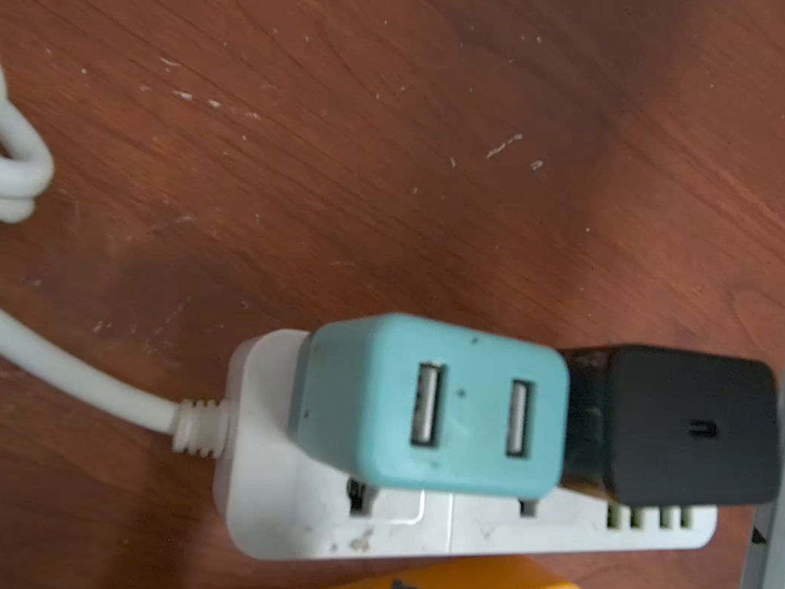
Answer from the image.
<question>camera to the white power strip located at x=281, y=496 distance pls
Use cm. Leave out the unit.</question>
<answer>11.1</answer>
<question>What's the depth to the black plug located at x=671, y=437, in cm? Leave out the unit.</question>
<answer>9.2</answer>
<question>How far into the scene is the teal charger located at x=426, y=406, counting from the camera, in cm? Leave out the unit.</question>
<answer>8.2</answer>
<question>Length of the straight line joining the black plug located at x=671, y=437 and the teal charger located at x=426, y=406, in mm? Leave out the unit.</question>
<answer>47</answer>
